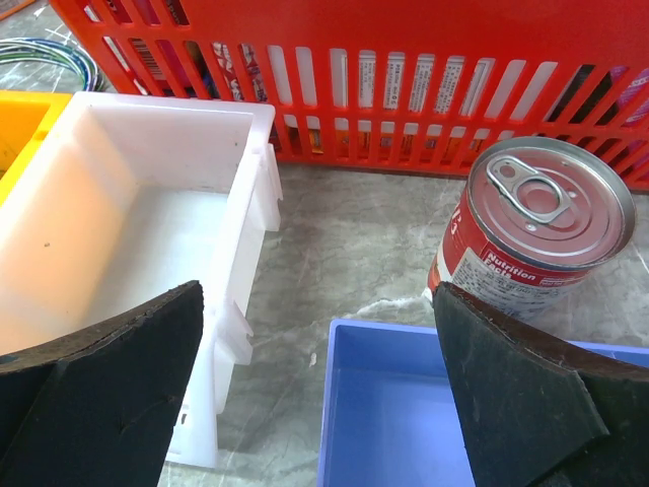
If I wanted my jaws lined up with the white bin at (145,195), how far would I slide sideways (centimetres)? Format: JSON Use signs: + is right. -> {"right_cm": -13.1}
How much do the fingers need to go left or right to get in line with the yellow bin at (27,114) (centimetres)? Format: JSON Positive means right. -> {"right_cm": -18.0}
